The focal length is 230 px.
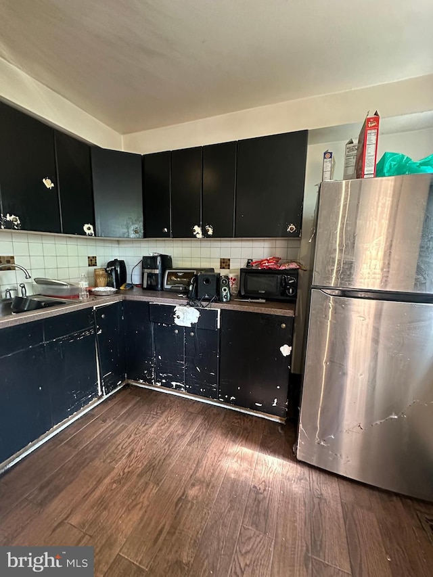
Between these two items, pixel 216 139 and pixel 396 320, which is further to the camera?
pixel 216 139

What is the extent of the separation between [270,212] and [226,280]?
62 cm

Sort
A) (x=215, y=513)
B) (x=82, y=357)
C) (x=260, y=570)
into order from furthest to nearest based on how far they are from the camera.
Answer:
(x=82, y=357), (x=215, y=513), (x=260, y=570)

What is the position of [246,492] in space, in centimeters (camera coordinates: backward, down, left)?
(-120, 107, -16)

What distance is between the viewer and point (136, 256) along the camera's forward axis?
249cm

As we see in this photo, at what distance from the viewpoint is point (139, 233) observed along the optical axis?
6.91ft

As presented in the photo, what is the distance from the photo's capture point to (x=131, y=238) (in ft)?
6.83

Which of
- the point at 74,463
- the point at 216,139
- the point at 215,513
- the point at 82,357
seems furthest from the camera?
the point at 216,139

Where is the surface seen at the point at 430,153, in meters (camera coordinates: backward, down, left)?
(-1.65, -0.98, -1.55)

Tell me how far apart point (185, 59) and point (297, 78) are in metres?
0.73

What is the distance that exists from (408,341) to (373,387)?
29cm

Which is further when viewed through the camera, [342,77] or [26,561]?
[342,77]

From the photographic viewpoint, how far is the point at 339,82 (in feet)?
5.01

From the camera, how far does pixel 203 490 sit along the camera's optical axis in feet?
3.94

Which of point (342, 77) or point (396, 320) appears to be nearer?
point (396, 320)

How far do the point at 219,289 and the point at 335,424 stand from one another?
1.09 meters

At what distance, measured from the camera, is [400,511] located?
1133 mm

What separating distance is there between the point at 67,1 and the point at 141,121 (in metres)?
1.02

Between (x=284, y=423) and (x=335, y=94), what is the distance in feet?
7.89

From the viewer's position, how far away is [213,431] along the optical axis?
161 centimetres

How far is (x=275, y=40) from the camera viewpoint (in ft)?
4.07

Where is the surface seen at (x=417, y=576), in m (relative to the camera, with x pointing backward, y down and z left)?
(-0.90, 1.13, -0.79)

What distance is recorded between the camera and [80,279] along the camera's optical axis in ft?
7.06
